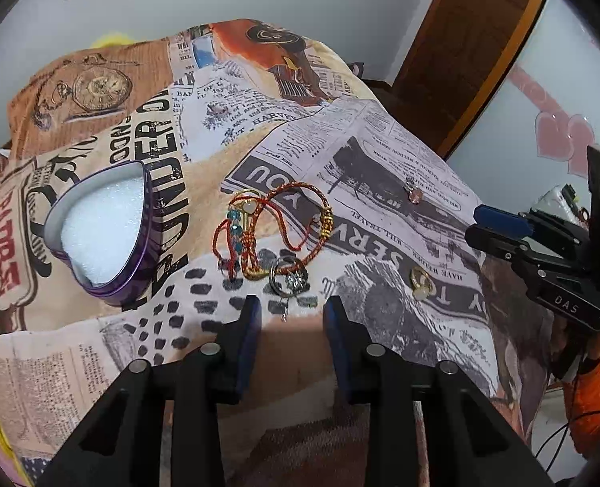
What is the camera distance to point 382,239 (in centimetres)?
16.0

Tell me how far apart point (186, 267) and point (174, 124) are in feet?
0.565

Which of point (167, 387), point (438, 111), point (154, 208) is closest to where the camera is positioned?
point (167, 387)

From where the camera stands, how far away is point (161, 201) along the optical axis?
17.4 centimetres

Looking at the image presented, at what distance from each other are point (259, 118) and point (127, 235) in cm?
15.3

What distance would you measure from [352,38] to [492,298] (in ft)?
6.081

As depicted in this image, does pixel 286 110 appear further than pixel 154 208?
Yes

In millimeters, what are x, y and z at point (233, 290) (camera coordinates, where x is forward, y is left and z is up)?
(122, 34, -24)

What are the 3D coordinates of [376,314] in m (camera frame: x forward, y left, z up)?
(0.126, -0.042, -0.039)

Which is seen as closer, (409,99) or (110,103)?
(110,103)

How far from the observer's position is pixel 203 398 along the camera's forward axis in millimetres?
55

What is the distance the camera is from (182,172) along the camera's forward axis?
0.618 ft

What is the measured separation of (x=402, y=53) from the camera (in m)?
1.446

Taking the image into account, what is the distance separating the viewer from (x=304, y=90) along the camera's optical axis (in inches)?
14.44

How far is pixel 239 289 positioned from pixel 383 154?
0.727 ft

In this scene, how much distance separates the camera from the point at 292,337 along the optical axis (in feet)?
0.369

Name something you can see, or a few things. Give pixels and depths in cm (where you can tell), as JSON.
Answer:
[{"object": "purple heart-shaped tin", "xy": [102, 228], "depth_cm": 13.1}, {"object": "bed cover", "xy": [254, 144], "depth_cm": 18.0}, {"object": "gold ring", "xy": [419, 282]}, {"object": "silver ring", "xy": [288, 282]}]

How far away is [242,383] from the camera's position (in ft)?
0.232
